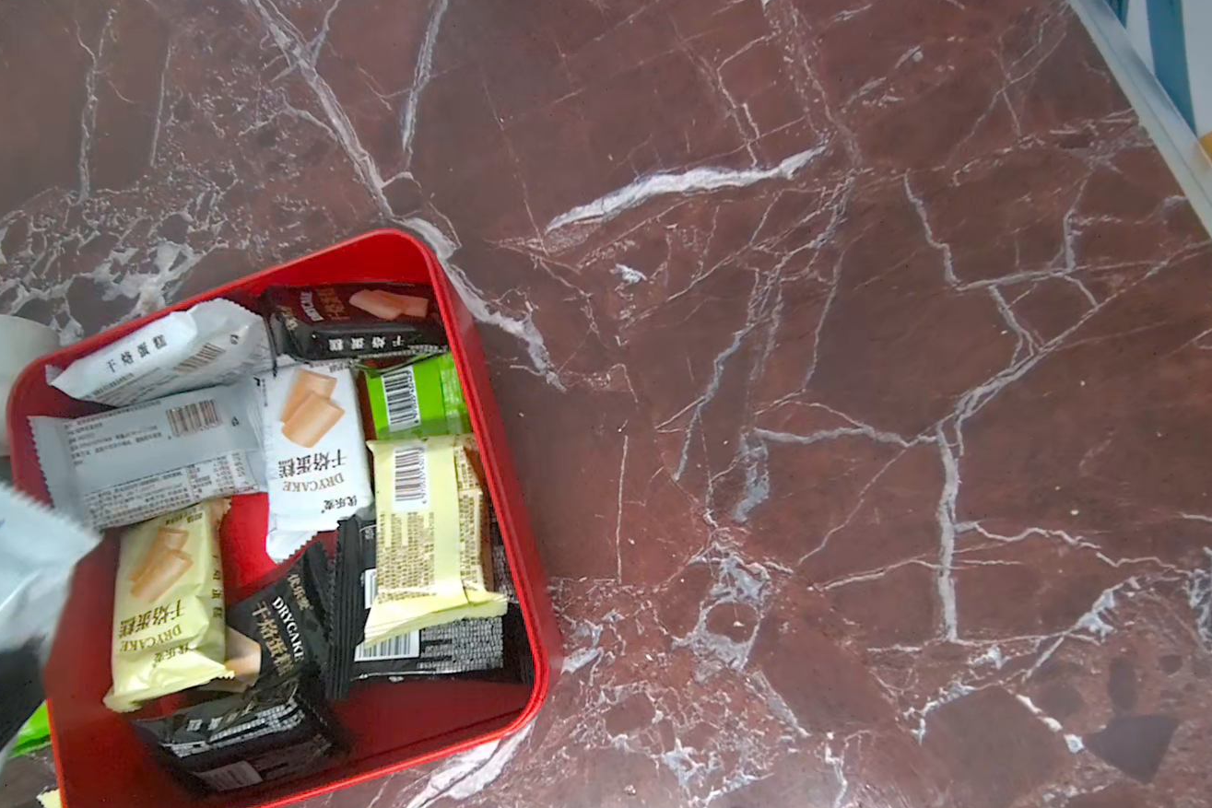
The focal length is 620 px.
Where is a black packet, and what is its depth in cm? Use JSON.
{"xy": [322, 328], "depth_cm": 23.2}
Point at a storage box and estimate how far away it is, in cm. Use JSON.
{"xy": [414, 723], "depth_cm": 26.9}
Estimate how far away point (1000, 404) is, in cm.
26.3
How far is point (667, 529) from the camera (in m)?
0.27
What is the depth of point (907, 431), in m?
0.27
